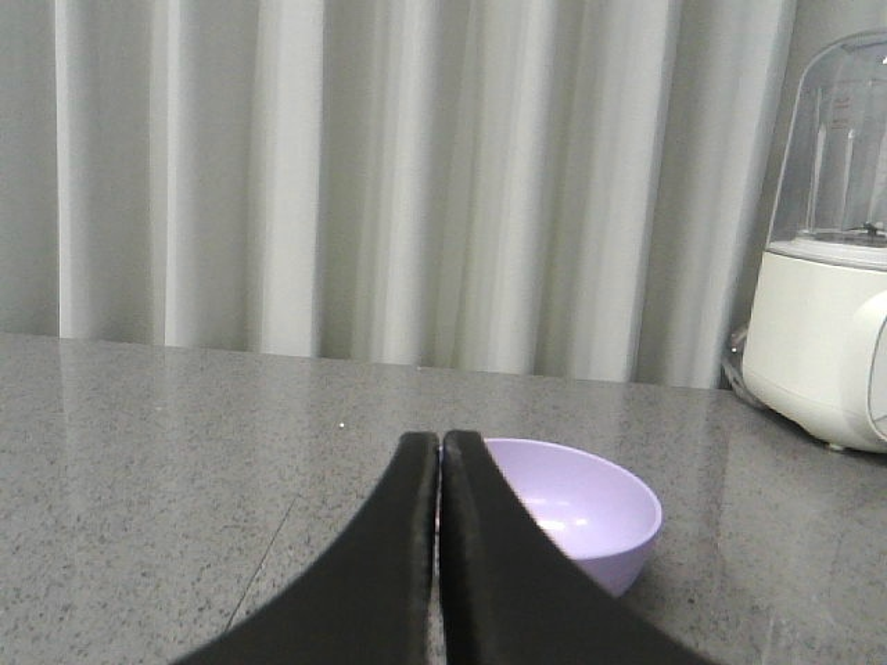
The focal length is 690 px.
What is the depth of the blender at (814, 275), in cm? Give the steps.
Physical size: about 35.8 cm
Opposite edges: (814, 58), (814, 434)
Apparent size = 434 - 58 = 376 px
Depth = focal length * physical size / apparent size = 690 * 35.8 / 376 = 65.7 cm
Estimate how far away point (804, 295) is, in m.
0.628
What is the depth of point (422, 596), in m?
0.070
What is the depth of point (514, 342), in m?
0.796
